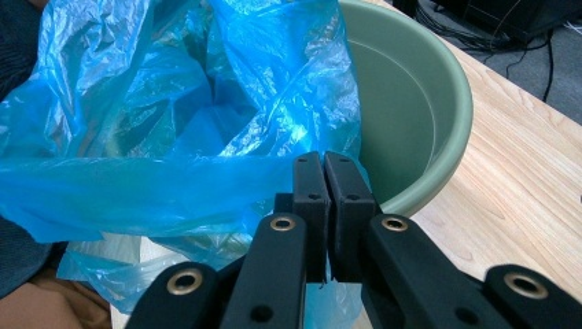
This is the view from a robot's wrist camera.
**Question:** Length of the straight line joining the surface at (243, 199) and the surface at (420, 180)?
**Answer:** 8.1 cm

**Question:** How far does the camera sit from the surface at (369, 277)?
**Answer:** 7.3 cm

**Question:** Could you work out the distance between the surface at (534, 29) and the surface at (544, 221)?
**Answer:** 142.9 cm

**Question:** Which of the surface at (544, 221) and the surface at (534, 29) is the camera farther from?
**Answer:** the surface at (534, 29)

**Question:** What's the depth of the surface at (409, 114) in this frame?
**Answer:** 22.5 cm

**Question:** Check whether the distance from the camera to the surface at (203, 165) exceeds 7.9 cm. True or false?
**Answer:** true

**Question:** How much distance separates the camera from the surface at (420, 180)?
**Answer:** 13.6 cm

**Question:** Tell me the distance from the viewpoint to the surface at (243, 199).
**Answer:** 13.0 cm

